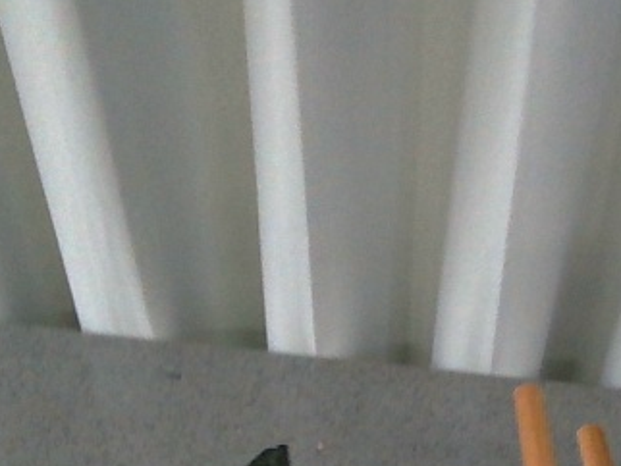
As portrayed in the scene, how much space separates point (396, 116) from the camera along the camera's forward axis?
534 mm

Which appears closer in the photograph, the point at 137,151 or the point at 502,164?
the point at 502,164

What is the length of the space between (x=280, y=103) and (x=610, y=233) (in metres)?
0.252

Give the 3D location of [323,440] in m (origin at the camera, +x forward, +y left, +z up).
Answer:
(0.547, -0.009, -0.149)

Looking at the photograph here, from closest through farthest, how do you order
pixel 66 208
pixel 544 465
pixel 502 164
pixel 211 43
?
pixel 544 465 → pixel 502 164 → pixel 211 43 → pixel 66 208

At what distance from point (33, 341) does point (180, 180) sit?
0.621 ft

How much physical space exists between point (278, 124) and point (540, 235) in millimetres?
192

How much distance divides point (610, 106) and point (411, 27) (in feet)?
0.445

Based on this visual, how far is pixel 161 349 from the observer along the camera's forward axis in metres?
0.640

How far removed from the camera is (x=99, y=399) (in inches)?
23.27

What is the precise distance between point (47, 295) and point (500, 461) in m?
0.412

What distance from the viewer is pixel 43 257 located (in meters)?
0.668

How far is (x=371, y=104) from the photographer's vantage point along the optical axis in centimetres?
52.1

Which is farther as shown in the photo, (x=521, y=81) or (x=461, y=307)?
(x=461, y=307)

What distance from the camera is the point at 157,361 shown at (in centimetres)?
62.8

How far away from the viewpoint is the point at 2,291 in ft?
2.243

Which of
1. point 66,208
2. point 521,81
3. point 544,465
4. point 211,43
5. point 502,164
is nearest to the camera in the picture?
point 544,465

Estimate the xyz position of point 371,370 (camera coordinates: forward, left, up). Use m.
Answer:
(0.613, -0.049, -0.111)

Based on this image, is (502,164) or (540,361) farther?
(540,361)

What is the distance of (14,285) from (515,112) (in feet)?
1.484

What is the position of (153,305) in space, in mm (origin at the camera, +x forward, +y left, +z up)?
(635, 124, -59)

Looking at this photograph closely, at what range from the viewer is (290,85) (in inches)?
19.28

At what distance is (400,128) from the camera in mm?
540
